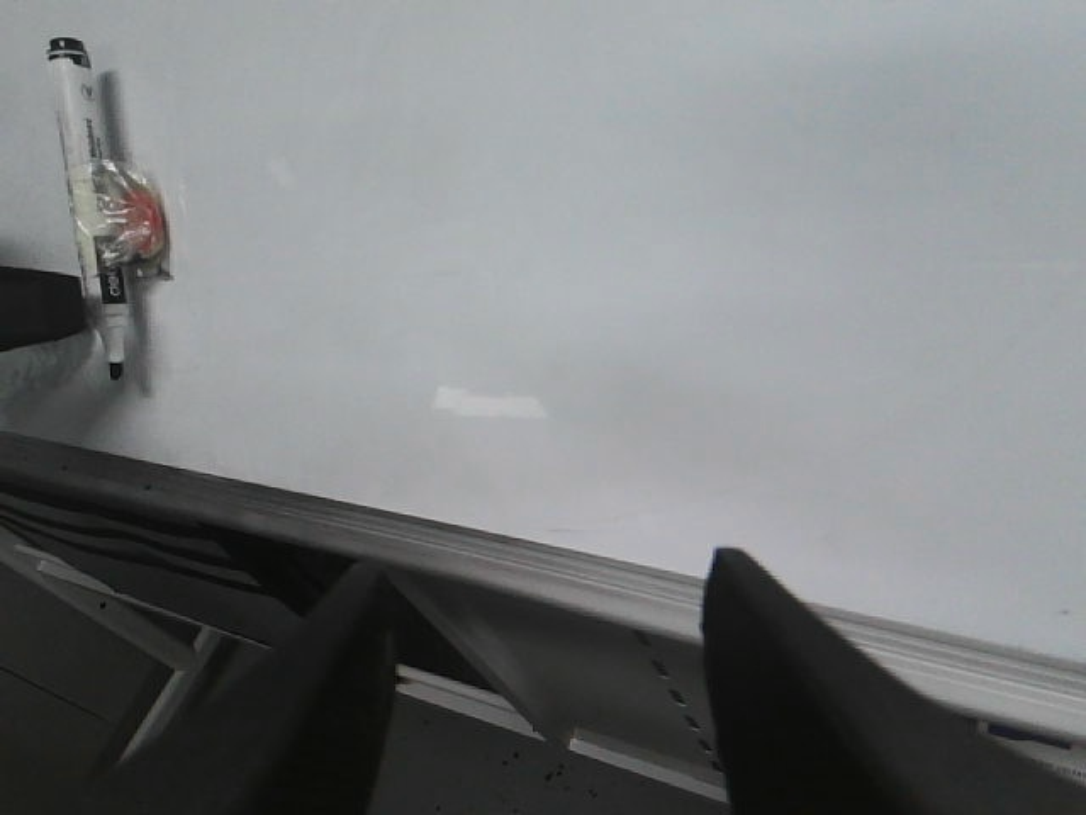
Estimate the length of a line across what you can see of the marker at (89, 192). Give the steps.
Actual span ~ 14.5 cm
Endpoints: (66, 38), (118, 377)
Span in pixels = sqrt((118 - 66)**2 + (377 - 38)**2) = 343 px
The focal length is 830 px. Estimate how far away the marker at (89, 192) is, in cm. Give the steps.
Depth = focal length * actual span / span in pixels = 830 * 14.5 / 343 = 35.1 cm
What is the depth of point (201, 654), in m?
1.32
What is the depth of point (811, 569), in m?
0.24
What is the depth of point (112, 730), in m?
1.27
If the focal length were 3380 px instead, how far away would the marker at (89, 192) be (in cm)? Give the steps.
Depth = focal length * actual span / span in pixels = 3380 * 14.5 / 343 = 142.9 cm
